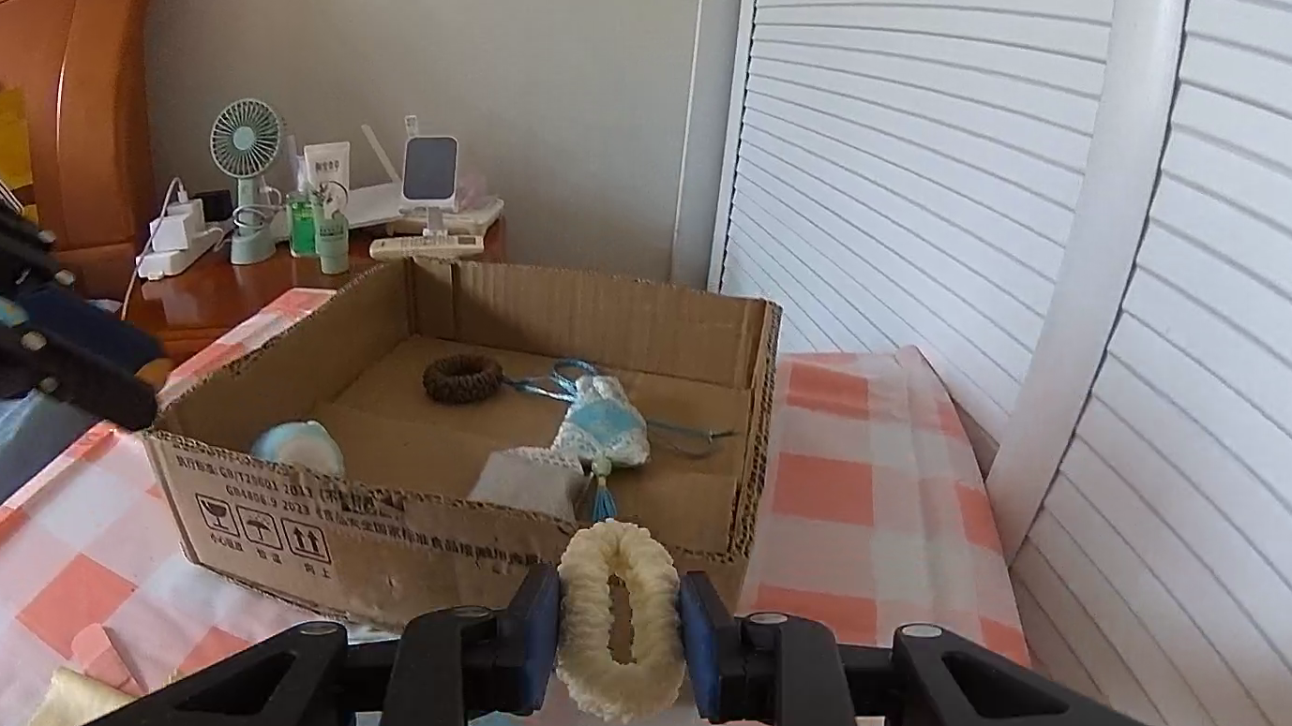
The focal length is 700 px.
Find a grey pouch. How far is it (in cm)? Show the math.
Position in the image: (532, 482)
Endpoints: (483, 468), (585, 492)
Size in pixels = sqrt((585 - 483)^2 + (492 - 468)^2) = 105 px
Real size: about 5.0 cm
Depth = focal length * real size / size in pixels = 700 * 5.0 / 105 = 33.3 cm
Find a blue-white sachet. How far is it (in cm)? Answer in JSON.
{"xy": [608, 428], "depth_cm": 35.2}
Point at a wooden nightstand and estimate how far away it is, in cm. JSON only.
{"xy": [241, 277], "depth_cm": 75.2}
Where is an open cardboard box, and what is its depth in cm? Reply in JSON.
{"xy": [458, 528], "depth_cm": 22.9}
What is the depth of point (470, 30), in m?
0.881
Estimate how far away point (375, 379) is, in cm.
42.3
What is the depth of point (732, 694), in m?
0.094
